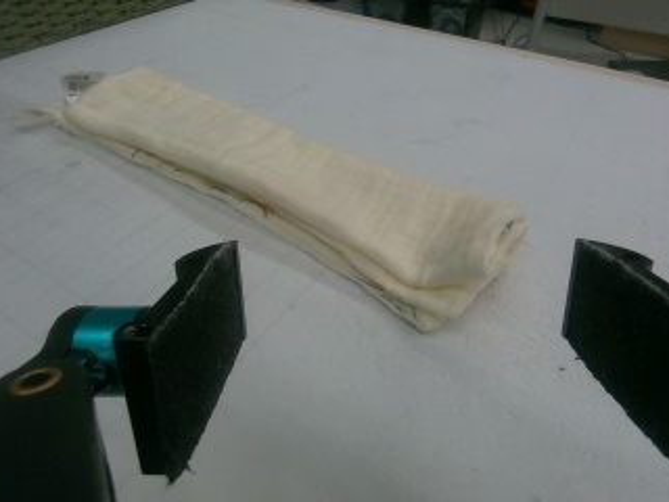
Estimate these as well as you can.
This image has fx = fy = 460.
Prompt: is the surface at <210, 390> behind the surface at <42, 155> depth-wise
Answer yes or no.
Response: no

Prompt: For the surface at <494, 241> and the surface at <302, 214>, whose distance to the camera is larger?
Response: surface at <302, 214>

Prompt: Depth-wise, the surface at <385, 134> or the surface at <448, 199>: which comes first?
Response: surface at <448, 199>

Prompt: Can you tell how far the surface at <414, 107> is from the camera (centimetres)? Number only.
Response: 34.0

Prompt: Distance, the surface at <42, 155> to the surface at <414, 107> (centimetres)? Number only.
Response: 25.5

